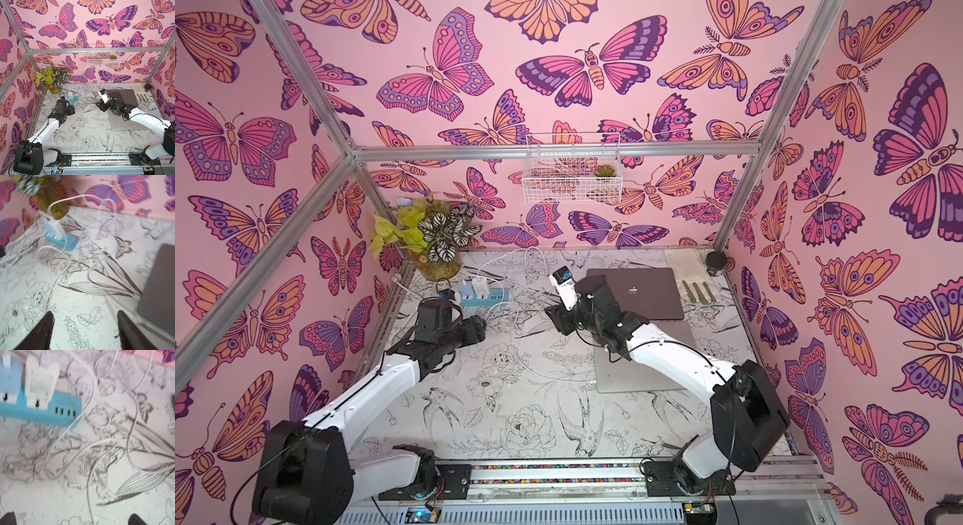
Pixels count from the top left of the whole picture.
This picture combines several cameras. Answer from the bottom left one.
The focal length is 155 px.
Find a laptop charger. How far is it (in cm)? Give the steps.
Location: (41, 381)
Endpoints: (35, 408), (43, 364)
Size in pixels = sqrt((43 - 35)^2 + (408 - 364)^2) = 45 px
Real size ≈ 6.8 cm
Depth = focal length * real size / size in pixels = 155 * 6.8 / 45 = 23.4 cm
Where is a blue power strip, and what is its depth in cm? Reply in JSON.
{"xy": [30, 411], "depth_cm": 24.7}
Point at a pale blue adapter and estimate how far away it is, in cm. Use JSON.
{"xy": [5, 376], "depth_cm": 21.6}
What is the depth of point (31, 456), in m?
0.251
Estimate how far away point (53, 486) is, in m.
0.243
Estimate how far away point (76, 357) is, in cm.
37.1
